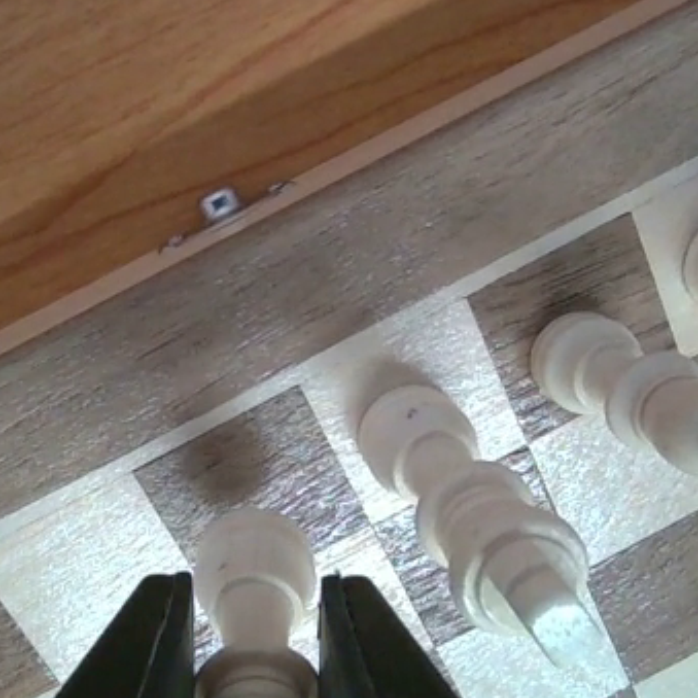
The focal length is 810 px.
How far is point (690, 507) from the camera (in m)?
0.15
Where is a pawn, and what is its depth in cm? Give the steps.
Pixel: (657, 400)
Endpoints: (634, 445), (680, 355)
Size in the image = √((680 − 634)² + (445 − 355)²) = 101 px
True size ≈ 1.4 cm
Distance = focal length × true size ÷ size in the image = 810 × 1.4 ÷ 101 = 11.2 cm
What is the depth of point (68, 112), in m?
0.14
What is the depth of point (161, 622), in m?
0.08
